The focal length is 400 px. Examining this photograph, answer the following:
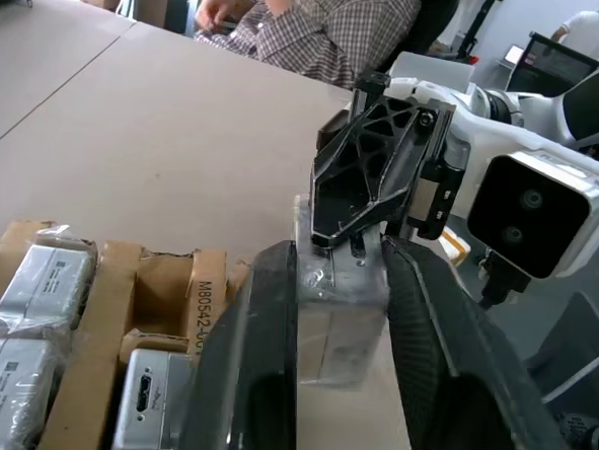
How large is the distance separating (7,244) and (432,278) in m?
0.191

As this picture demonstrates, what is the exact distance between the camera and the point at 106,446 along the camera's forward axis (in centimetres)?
13.8

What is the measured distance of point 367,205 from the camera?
4.14 inches

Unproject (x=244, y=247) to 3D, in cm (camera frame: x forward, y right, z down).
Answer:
(28.7, -3.9, 1.7)

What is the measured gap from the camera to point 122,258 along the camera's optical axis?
0.196 metres

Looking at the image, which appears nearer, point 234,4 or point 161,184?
point 161,184

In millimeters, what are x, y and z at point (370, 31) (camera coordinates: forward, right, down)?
(808, 145, -395)

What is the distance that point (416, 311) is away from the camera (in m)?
0.071

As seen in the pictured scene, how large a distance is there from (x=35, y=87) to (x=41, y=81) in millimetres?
15

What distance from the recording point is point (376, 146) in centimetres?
12.6

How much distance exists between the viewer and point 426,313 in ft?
0.221

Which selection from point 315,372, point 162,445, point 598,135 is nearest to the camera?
point 315,372

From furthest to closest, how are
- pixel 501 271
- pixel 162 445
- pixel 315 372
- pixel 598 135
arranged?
pixel 598 135, pixel 501 271, pixel 162 445, pixel 315 372

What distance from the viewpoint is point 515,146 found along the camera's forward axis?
0.164 metres

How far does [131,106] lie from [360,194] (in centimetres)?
35.3

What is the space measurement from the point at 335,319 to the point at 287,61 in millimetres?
828

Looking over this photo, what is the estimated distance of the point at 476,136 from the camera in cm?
17.2

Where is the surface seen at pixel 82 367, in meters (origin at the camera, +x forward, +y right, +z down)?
(0.153, -0.084, 0.055)

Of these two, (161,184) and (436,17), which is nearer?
(161,184)

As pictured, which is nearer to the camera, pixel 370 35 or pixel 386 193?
pixel 386 193

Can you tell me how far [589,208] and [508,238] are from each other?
0.099 ft

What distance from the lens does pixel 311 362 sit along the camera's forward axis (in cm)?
10.5

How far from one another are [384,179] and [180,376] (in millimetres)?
107
